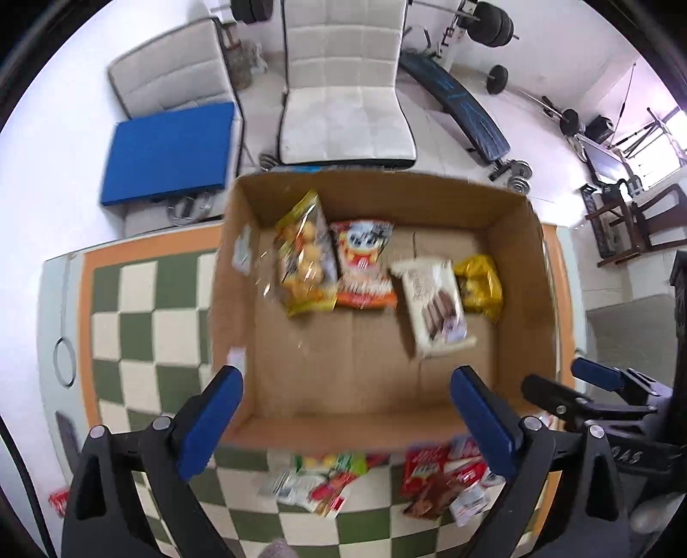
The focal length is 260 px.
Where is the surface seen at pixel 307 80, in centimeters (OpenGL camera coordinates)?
(-14.2, 76.6, -73.4)

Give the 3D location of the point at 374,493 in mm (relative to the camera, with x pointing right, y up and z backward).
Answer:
(39, -284, -287)

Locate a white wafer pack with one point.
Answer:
(434, 301)

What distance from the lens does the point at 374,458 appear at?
0.939ft

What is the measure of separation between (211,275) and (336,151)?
589mm

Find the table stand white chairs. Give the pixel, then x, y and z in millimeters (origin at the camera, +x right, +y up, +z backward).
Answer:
(344, 107), at (-7, 634, -764)

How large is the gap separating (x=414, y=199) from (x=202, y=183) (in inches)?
23.96

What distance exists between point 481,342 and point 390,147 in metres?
0.669

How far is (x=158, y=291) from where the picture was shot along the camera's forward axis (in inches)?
12.44

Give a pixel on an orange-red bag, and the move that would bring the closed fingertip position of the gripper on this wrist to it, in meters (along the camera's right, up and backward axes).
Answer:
(365,266), offset (0.022, 0.061, -0.168)

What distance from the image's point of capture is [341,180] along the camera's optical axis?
251mm

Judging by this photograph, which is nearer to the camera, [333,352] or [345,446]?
[345,446]

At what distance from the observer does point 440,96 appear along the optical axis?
3.694 feet

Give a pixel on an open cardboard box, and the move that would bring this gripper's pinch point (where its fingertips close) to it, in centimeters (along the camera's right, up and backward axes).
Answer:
(515,275), offset (21.8, 5.3, -15.8)

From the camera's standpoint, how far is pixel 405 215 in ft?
1.035

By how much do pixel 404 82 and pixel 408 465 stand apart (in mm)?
1990

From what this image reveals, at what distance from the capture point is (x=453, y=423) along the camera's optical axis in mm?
230

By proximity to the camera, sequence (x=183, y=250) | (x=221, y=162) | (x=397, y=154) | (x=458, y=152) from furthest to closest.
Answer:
(x=458, y=152) > (x=397, y=154) > (x=221, y=162) > (x=183, y=250)

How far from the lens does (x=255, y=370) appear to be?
0.298m

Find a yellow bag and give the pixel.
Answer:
(479, 283)

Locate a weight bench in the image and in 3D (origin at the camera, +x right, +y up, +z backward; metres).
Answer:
[464, 107], at (0.683, 1.050, -1.144)

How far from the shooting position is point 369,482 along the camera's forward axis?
0.290 metres
